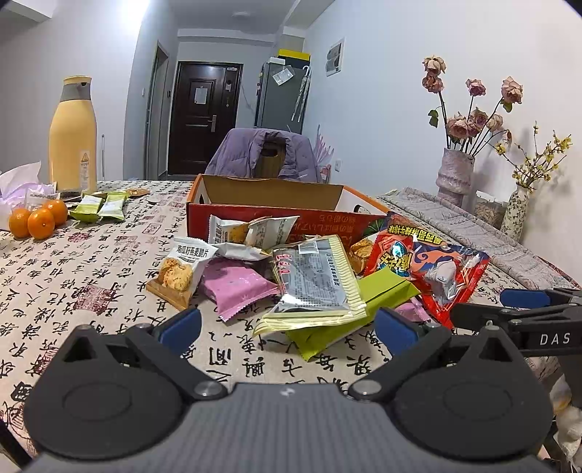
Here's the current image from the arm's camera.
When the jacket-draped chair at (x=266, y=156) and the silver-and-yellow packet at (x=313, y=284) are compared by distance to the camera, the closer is the silver-and-yellow packet.
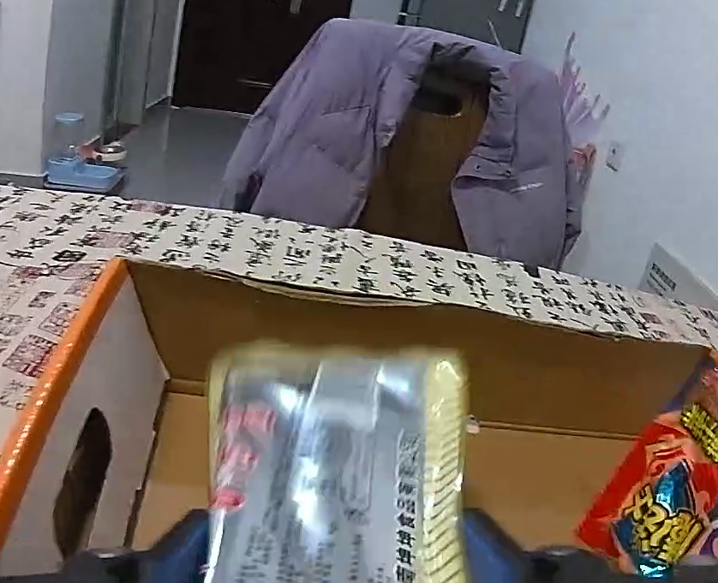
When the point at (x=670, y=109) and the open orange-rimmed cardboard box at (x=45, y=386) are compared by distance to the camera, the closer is the open orange-rimmed cardboard box at (x=45, y=386).
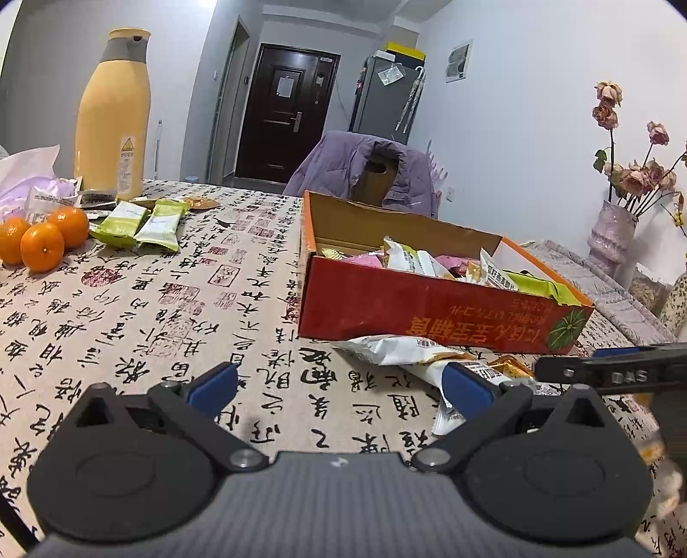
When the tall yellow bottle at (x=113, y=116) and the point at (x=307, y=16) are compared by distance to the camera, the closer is the tall yellow bottle at (x=113, y=116).
